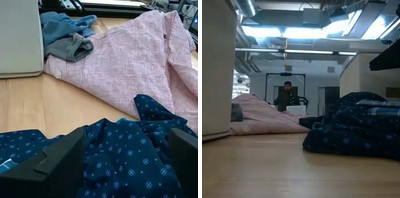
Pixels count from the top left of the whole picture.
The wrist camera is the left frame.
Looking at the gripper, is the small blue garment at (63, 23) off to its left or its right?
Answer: left
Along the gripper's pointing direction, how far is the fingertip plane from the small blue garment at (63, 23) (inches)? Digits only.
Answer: 13.1
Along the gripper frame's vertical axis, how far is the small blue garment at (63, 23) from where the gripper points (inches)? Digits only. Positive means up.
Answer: 3.0
